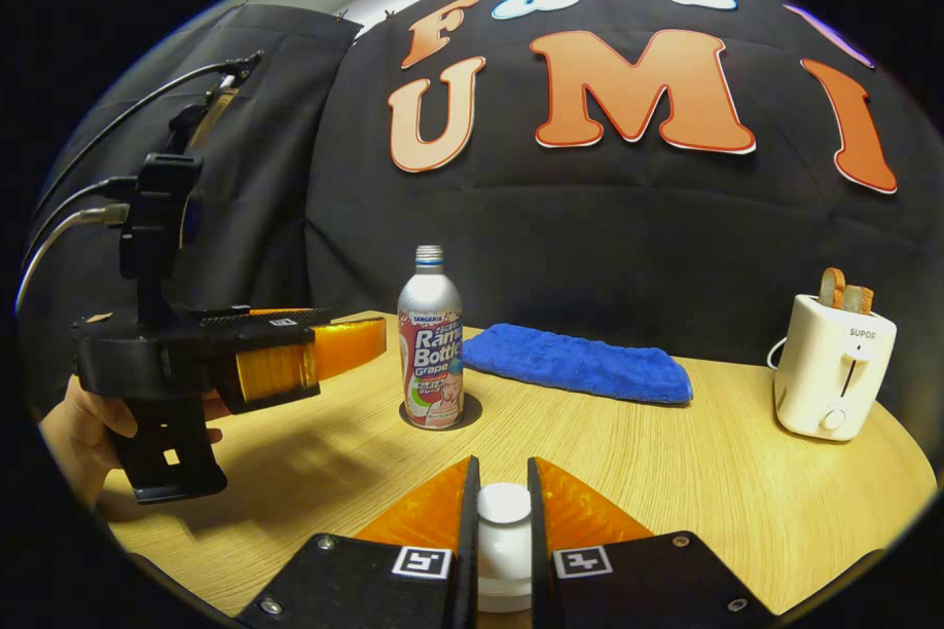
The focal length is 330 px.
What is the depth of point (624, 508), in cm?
19.2
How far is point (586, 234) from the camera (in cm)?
48.3
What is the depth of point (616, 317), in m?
0.51
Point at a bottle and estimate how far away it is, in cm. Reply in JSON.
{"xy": [430, 309], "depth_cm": 28.0}
